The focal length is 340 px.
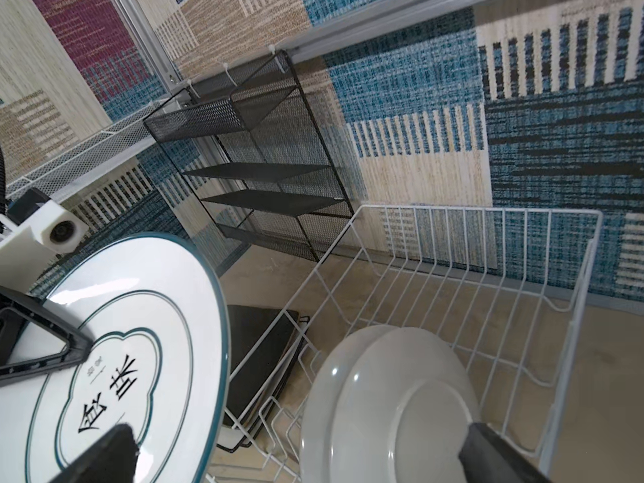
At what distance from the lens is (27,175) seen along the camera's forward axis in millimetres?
586

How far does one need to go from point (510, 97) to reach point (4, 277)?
529 millimetres

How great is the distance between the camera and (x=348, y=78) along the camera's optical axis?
52.2 cm

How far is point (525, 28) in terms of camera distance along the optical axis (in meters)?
0.37

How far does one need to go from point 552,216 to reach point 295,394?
42.4 centimetres

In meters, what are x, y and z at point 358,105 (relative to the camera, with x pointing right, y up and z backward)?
(0.055, 0.198, -0.542)

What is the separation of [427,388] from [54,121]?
0.77 meters

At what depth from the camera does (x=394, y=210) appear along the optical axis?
62.1cm

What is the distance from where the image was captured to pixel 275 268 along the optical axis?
785 millimetres

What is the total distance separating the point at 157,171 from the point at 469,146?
2.166 feet

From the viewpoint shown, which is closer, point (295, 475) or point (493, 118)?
point (295, 475)

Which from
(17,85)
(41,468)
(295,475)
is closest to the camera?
(41,468)

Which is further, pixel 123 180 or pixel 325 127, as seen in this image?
pixel 123 180

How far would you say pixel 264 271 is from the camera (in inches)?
31.34

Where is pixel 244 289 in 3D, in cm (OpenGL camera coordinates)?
(-18.1, -10.4, -76.9)

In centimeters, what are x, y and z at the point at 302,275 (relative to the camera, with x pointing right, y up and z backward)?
(-4.4, -6.9, -72.8)

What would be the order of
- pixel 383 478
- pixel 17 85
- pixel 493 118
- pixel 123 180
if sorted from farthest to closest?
1. pixel 123 180
2. pixel 17 85
3. pixel 493 118
4. pixel 383 478

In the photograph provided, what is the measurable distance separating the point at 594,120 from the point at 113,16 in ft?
2.74

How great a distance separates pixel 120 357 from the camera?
0.21 m

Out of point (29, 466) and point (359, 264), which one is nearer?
point (29, 466)

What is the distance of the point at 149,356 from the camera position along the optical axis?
0.644 feet

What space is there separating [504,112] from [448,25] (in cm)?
11.6

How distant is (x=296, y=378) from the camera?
0.53m
